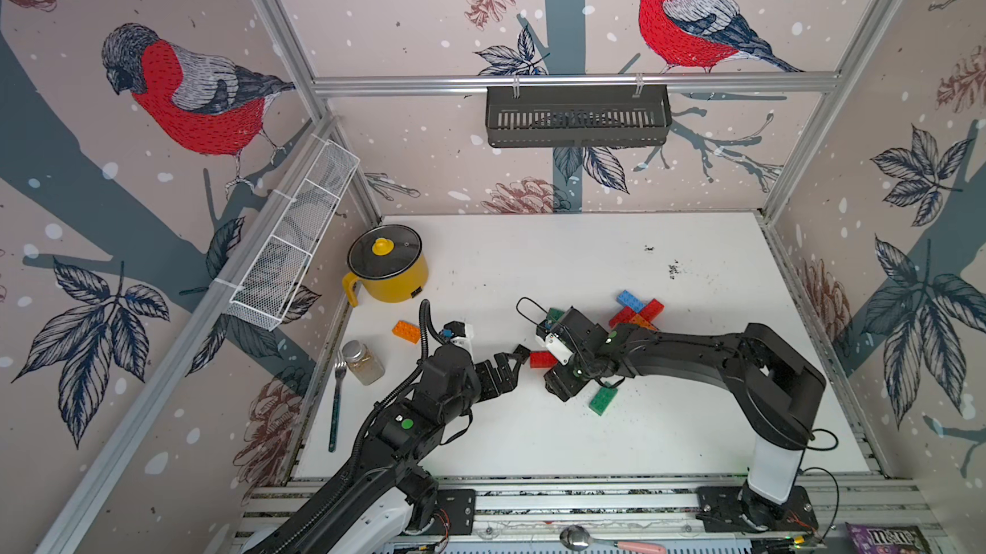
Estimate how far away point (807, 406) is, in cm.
48.7
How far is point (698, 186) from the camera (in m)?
1.205
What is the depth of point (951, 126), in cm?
66.0
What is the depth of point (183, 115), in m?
0.654
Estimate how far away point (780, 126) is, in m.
1.052
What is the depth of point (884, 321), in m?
0.822
